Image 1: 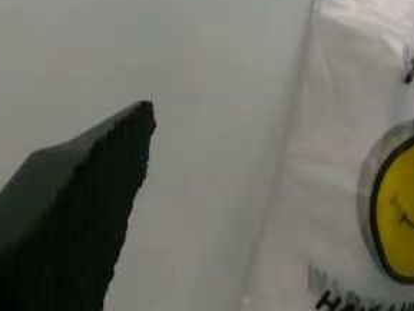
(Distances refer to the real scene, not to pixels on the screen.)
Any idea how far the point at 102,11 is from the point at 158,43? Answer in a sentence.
The segment joining the point at 102,11 and the point at 158,43 has a length of 4.7 centimetres.
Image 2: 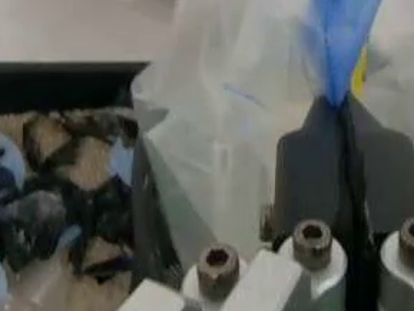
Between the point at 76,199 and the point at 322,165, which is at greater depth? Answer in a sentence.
Checking the point at 76,199 against the point at 322,165, the farther from the camera turns out to be the point at 76,199.
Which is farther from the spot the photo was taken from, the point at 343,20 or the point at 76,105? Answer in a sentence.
Looking at the point at 343,20 and the point at 76,105, the one further back is the point at 76,105.
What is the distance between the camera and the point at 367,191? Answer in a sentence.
The depth of the point at 367,191 is 9.2 centimetres.
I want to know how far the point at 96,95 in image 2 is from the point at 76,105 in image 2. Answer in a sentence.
The 3D distance between the point at 96,95 in image 2 and the point at 76,105 in image 2 comes to 2.2 centimetres.
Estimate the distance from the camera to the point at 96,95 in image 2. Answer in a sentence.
The image puts the point at 96,95 in image 2 at a depth of 55.5 centimetres.
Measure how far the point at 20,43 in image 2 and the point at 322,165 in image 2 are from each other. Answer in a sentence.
The estimated distance from the point at 322,165 in image 2 to the point at 20,43 in image 2 is 45.2 centimetres.
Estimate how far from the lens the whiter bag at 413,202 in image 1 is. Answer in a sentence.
Along the camera's viewing axis, the whiter bag at 413,202 in image 1 is 37.6 centimetres out.
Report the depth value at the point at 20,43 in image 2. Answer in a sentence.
The camera is separated from the point at 20,43 in image 2 by 49.6 centimetres.
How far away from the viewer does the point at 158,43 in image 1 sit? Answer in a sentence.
The estimated depth of the point at 158,43 in image 1 from the camera is 40.3 centimetres.
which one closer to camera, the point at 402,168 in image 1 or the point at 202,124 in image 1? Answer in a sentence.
Checking the point at 402,168 in image 1 against the point at 202,124 in image 1, the one with less depth is the point at 402,168 in image 1.
